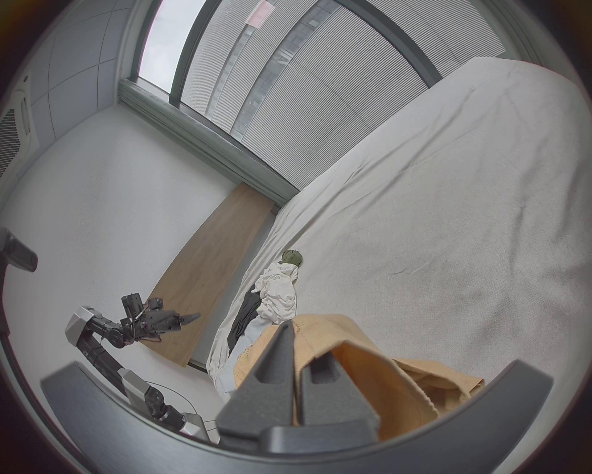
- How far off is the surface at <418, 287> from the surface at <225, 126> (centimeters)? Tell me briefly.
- 173.4 cm
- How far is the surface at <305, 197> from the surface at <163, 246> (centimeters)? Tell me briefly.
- Estimated: 106.6 cm.
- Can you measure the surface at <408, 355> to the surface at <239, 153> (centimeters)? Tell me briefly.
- Close to 153.5 cm.
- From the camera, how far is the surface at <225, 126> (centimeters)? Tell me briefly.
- Looks like 123.8 cm.
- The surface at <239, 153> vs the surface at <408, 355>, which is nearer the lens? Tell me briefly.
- The surface at <408, 355>, it seems.
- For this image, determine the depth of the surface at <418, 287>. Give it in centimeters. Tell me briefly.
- 21.1 cm.
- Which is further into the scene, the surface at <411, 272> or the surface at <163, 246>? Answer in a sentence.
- It would be the surface at <163, 246>.
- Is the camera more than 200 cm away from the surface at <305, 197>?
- nope
